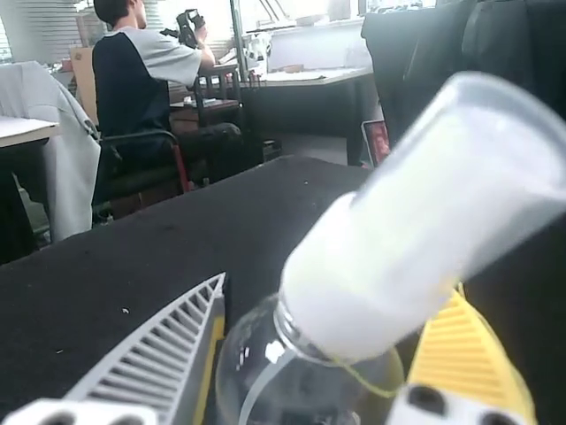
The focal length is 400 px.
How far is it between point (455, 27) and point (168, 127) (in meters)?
1.27

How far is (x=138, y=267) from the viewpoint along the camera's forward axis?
0.953 ft

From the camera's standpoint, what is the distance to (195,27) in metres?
1.55

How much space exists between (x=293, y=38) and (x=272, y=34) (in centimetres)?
12.9

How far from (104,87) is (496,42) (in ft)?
4.49

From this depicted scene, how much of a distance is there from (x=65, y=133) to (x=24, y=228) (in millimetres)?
314

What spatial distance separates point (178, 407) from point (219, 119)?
5.437 ft

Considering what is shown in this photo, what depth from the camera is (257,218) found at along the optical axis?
0.36 metres

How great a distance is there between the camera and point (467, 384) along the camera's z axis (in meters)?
0.08

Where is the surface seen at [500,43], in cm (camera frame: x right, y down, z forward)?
(25.5, -18.3, 45.1)

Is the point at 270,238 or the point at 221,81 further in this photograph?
the point at 221,81

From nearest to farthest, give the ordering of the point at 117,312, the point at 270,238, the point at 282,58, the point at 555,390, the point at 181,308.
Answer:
the point at 181,308, the point at 555,390, the point at 117,312, the point at 270,238, the point at 282,58

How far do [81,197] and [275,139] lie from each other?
0.92 metres

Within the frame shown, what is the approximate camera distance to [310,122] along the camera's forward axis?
179.1cm

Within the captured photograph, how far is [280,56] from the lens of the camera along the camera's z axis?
2114 millimetres

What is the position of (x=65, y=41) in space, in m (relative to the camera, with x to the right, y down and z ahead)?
(-1.377, -1.100, 2.671)

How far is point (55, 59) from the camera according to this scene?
2644mm

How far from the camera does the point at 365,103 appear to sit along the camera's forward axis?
1656mm

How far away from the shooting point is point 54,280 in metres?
0.29

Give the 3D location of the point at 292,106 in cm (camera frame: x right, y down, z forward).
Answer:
(8.5, -45.1, 180.2)

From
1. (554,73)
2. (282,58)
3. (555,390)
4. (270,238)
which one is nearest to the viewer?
(555,390)

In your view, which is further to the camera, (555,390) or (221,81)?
(221,81)

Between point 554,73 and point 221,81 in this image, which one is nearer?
point 554,73
